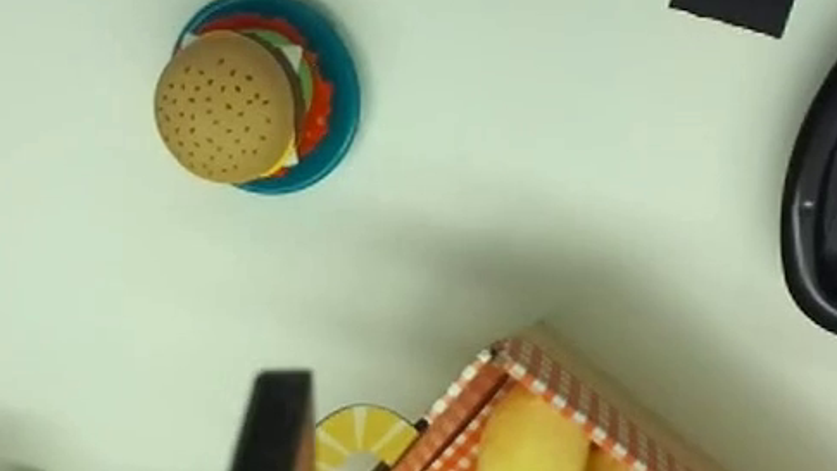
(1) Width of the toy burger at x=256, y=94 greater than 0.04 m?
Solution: yes
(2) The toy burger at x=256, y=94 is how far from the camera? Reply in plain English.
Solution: Measured from the camera, the toy burger at x=256, y=94 is 57 cm away.
